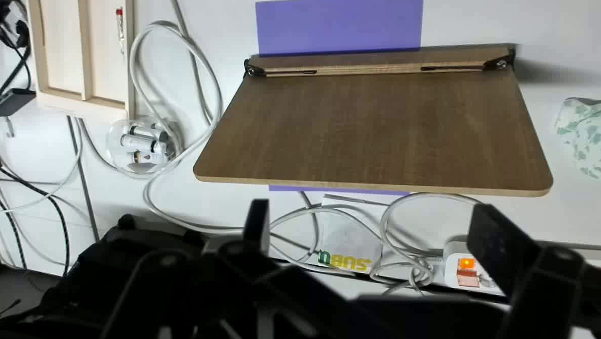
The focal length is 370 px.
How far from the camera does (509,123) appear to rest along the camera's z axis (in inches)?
17.22

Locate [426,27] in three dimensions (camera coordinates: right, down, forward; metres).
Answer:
(0.188, -0.211, 0.558)

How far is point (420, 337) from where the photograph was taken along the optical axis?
8.3 centimetres

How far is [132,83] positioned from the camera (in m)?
0.704

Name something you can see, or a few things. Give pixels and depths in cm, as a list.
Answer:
- wooden tray (82,49): 68.5 cm

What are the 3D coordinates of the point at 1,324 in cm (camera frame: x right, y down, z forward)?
(-51.7, 26.8, 64.4)

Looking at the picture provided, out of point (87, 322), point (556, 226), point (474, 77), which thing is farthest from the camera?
point (87, 322)

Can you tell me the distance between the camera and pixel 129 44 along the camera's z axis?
0.672m

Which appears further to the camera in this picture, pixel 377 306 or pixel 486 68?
pixel 486 68

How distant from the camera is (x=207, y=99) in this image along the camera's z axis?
0.689 metres

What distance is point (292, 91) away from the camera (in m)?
0.562

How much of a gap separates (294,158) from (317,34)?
0.254m

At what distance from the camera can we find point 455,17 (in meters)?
0.544

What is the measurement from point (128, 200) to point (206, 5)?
456 millimetres

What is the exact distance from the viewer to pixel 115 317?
86 millimetres

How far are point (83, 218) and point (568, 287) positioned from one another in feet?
3.246

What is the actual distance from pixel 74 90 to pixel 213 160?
1.468 feet
